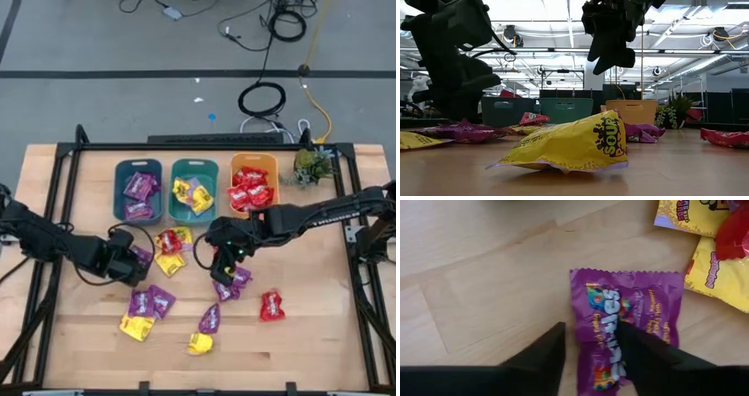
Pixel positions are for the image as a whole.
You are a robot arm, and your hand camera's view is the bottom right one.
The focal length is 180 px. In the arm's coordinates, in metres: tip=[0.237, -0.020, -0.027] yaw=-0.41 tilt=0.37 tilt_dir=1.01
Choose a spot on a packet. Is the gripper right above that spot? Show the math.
Packet: at (640, 308)
Going straight down, the gripper lands at: (591, 330)
Offset right in the picture ≈ 0.021 m
Offset up in the picture ≈ 0.014 m
Picture right, in the arm's axes = (cos(yaw), sin(yaw)) = (cos(-0.41), sin(-0.41)) = (0.917, -0.399)
Picture up, in the arm's axes = (-sin(yaw), cos(yaw)) = (0.399, 0.917)
Move = offset right × picture right + offset up × picture up = 0.021 × (0.917, -0.399) + 0.014 × (0.399, 0.917) = (0.025, 0.004) m
Goal = tip + move = (0.237, -0.020) + (0.025, 0.004) = (0.262, -0.016) m
Length of the move = √(0.025² + 0.004²) = 0.025 m
Lined up (within 0.02 m)? 0.025 ≥ 0.02, so no
